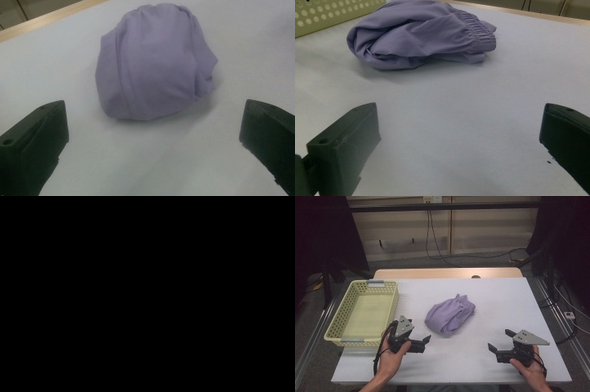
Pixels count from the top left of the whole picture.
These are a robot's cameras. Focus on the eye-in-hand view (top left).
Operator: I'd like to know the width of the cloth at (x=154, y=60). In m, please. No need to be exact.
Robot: Around 0.13 m across.
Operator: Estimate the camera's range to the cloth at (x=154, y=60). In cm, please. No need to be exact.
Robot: I'd say 18 cm.
